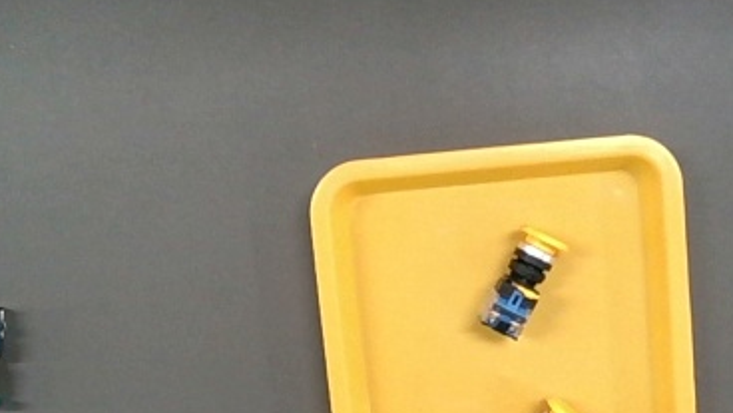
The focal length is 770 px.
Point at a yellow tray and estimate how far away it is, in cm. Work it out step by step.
Position in the image: (417, 236)
Endpoints: (330, 388), (691, 355)
Apparent span = sqrt((691 - 330)^2 + (388 - 355)^2) = 363 px
Physical span ≈ 26.8 cm
Depth = focal length * physical span / apparent span = 770 * 26.8 / 363 = 56.8 cm
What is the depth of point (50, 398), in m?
0.606
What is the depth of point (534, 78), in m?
0.567
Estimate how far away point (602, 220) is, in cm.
57.6
